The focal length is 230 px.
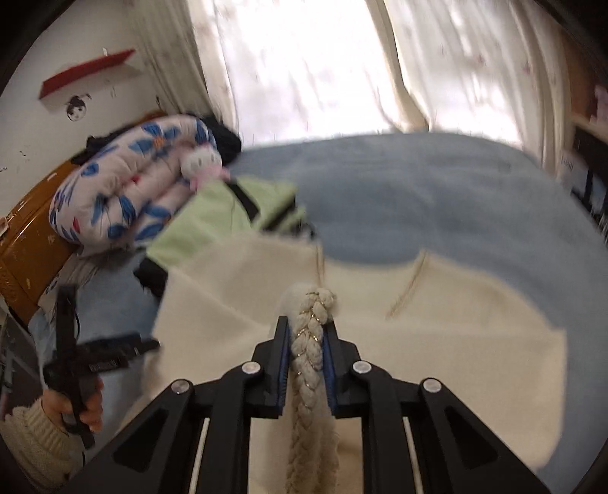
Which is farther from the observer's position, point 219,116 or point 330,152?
point 219,116

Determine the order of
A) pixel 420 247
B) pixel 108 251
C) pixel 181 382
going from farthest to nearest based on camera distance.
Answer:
1. pixel 108 251
2. pixel 420 247
3. pixel 181 382

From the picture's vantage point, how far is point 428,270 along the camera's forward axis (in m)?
0.310

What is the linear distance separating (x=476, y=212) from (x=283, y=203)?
15.97 inches

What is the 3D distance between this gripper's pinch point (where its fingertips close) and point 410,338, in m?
0.182

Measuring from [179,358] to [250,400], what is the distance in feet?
0.875

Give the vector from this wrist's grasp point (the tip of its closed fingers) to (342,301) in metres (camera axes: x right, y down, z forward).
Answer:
(0.052, 0.019, 0.193)

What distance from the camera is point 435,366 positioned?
21.2 cm

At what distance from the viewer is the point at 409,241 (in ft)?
1.261

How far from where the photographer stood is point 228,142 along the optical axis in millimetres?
1034

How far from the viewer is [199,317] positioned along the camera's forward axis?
298 millimetres

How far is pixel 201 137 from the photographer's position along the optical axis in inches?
32.03

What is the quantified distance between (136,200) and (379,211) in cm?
73.5

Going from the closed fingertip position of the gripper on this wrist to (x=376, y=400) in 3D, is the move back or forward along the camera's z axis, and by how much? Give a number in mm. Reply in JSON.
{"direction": "back", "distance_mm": 68}

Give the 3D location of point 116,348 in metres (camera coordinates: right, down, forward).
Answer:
(-0.217, 0.099, 0.189)

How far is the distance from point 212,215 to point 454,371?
0.486 metres

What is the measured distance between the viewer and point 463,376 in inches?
7.53

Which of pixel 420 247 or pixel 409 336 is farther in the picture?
pixel 420 247

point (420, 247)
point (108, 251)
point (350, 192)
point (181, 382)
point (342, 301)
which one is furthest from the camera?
point (108, 251)

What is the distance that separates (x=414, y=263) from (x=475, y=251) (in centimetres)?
13.0

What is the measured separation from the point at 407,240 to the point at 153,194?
0.804 m

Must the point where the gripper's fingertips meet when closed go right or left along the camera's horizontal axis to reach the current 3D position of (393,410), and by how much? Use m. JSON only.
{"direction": "right", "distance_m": 0.025}

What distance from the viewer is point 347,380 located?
0.246ft

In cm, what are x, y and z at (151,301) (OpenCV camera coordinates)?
(-35.2, 9.0, 44.8)

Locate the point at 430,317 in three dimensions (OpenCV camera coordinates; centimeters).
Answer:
(16.1, 7.1, 26.1)

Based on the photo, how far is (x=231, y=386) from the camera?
0.223 ft

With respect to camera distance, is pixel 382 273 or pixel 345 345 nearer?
pixel 345 345
